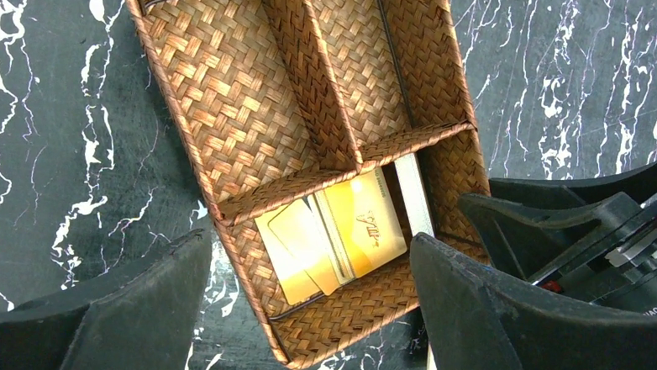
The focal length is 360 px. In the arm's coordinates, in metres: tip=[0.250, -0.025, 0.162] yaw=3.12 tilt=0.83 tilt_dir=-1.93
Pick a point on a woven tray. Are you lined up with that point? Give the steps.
Woven tray: pixel (310, 78)
Going straight down, the gripper lands at: (273, 215)
Offset right in the image ≈ 0.036 m
Offset up in the image ≈ 0.087 m
Image right, in the arm's axes = (cos(yaw), sin(yaw)) = (cos(3.12), sin(3.12)) = (-1.000, 0.022)
Image up, in the arm's axes = (-sin(yaw), cos(yaw)) = (-0.022, -1.000)
Move = offset right × image right + offset up × image up = 0.036 × (-1.000, 0.022) + 0.087 × (-0.022, -1.000) = (-0.038, -0.086) m
Target = tip + move = (0.250, -0.025) + (-0.038, -0.086) = (0.212, -0.111) m
Distance to move = √((-0.038)² + (-0.086)²) = 0.094 m
Lined up (within 0.02 m)? 0.094 ≥ 0.02, so no
